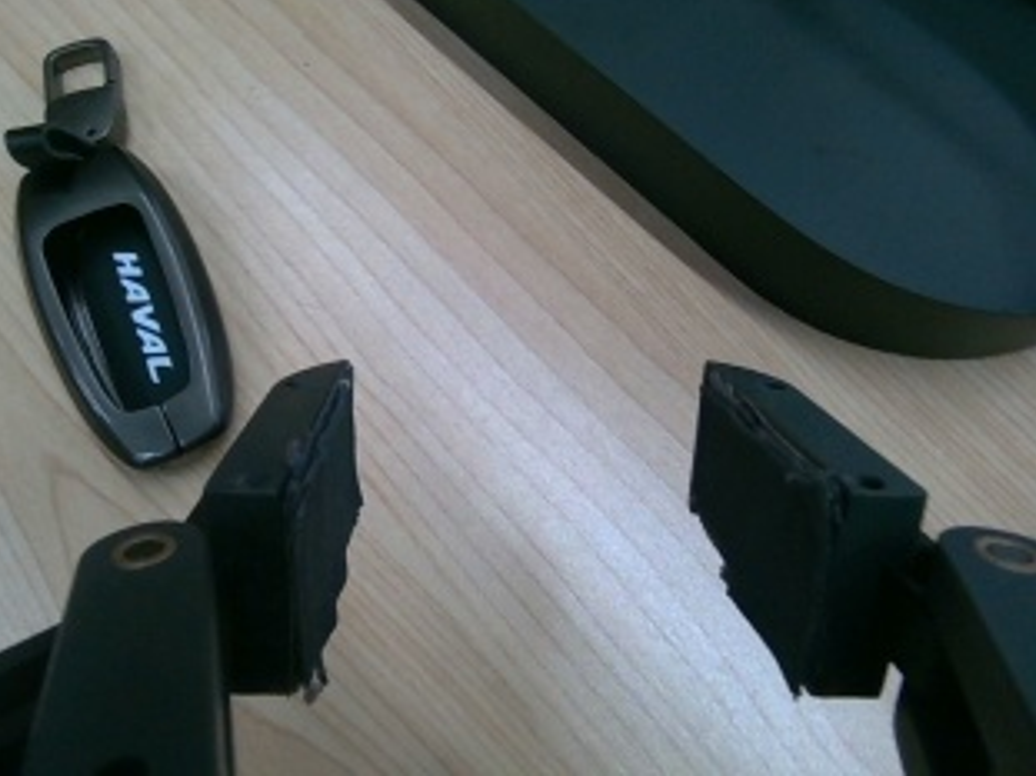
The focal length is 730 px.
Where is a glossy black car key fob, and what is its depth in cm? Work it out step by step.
Pixel: (114, 271)
Endpoints: (32, 286), (184, 225)
Size in pixels = sqrt((184 - 32)^2 + (286 - 225)^2) = 164 px
Physical size ≈ 3.9 cm
Depth = focal length * physical size / size in pixels = 730 * 3.9 / 164 = 17.4 cm
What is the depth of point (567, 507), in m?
0.177
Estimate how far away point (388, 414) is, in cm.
18.4
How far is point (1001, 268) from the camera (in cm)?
20.0
